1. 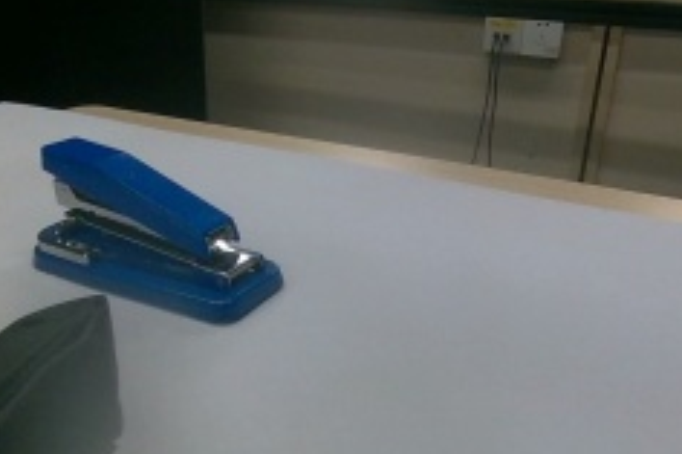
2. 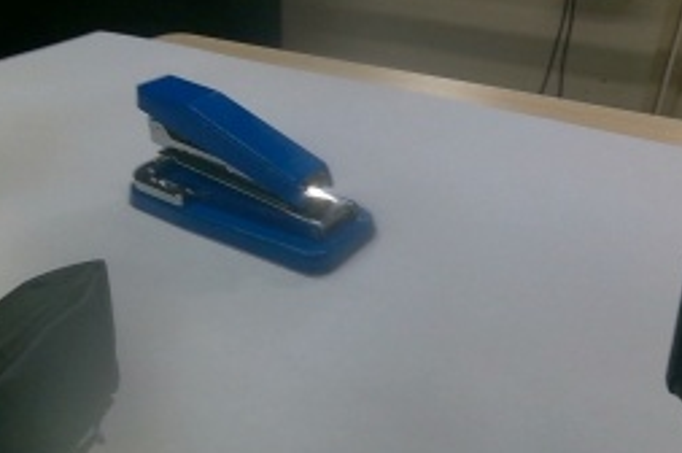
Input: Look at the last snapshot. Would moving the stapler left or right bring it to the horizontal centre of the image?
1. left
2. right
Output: 2. right
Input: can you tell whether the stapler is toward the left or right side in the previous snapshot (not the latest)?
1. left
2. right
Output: 1. left
